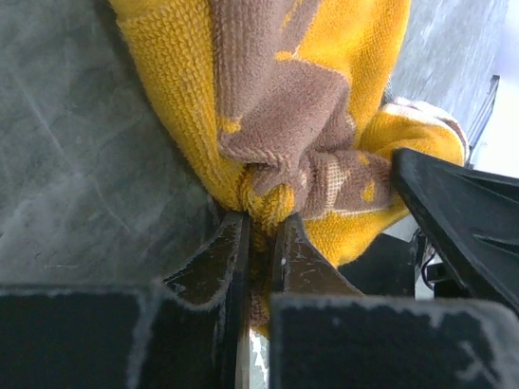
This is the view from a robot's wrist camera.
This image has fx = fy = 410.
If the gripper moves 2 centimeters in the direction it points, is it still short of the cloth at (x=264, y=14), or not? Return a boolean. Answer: False
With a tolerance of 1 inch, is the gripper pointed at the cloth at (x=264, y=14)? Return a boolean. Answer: False
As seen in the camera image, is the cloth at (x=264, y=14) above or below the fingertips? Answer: Above
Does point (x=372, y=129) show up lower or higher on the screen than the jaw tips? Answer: Higher
